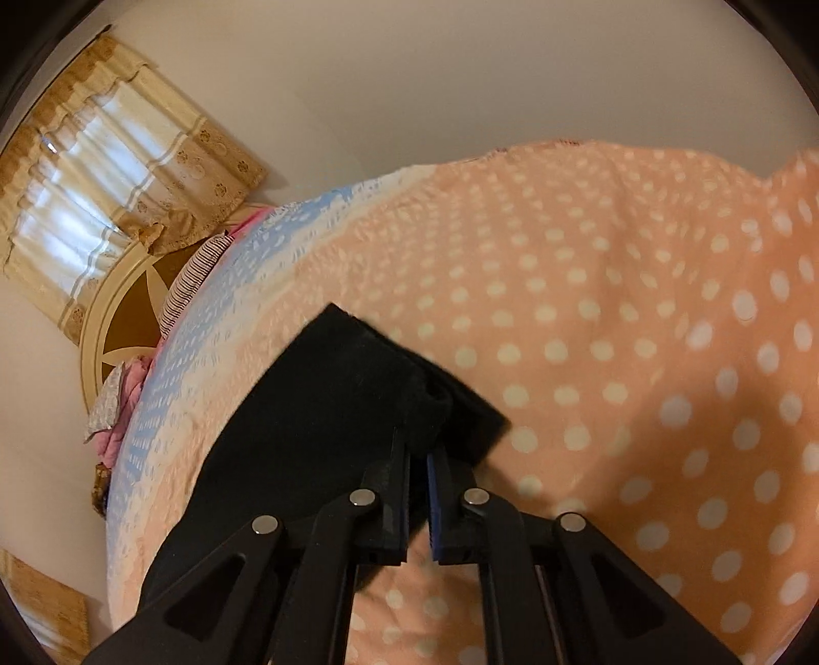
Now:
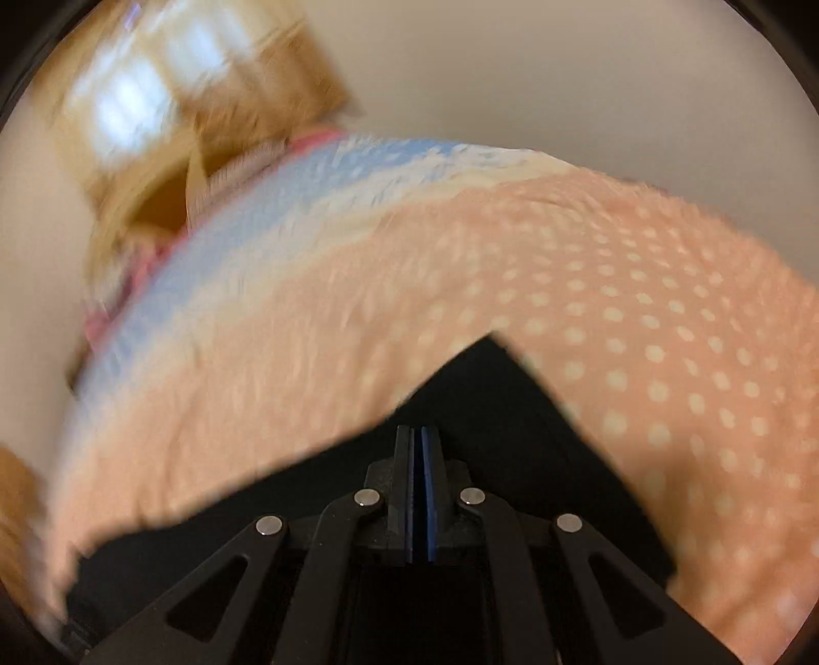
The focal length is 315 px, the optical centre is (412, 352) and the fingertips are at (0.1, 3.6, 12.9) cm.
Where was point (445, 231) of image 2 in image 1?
[334, 261]
